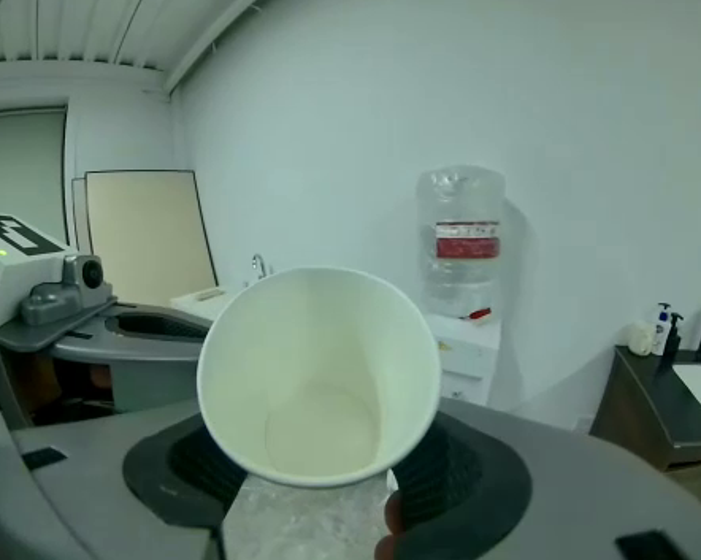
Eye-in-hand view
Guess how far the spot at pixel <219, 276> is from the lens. 1.80 m
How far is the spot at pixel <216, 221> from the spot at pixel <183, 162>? 0.83 m
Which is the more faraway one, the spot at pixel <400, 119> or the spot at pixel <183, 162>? the spot at pixel <183, 162>
